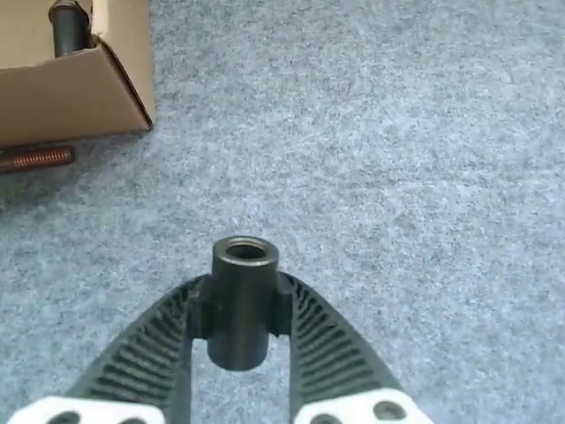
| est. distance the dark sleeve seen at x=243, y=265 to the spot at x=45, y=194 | 14.5 cm. |
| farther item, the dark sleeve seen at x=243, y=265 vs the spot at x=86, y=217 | The spot at x=86, y=217. |
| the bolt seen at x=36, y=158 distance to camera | 20.1 cm. |
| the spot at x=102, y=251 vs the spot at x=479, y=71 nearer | The spot at x=102, y=251. |
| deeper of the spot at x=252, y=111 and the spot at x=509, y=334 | The spot at x=252, y=111. |
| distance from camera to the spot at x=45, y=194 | 20.0 cm. |
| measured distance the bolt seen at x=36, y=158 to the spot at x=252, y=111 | 11.1 cm. |
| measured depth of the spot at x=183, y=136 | 21.1 cm. |
